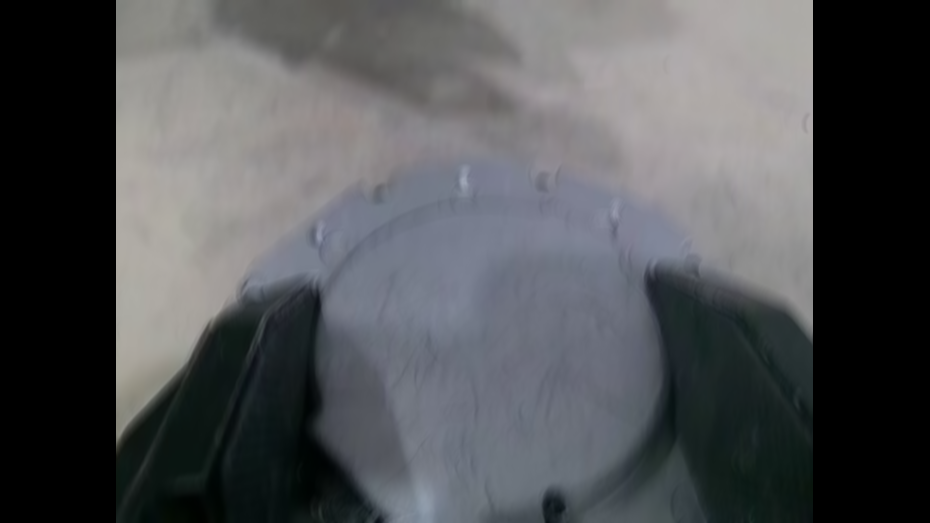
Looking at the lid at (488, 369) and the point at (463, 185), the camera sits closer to the lid at (488, 369).
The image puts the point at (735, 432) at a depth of 0.08 meters.
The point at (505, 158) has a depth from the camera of 0.16 meters.
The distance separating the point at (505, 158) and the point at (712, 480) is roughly 0.10 meters.
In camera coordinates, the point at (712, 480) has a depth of 0.08 meters.
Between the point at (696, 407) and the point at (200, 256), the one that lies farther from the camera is the point at (200, 256).
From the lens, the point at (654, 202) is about 0.16 meters away.
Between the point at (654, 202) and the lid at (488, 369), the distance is 0.08 meters.
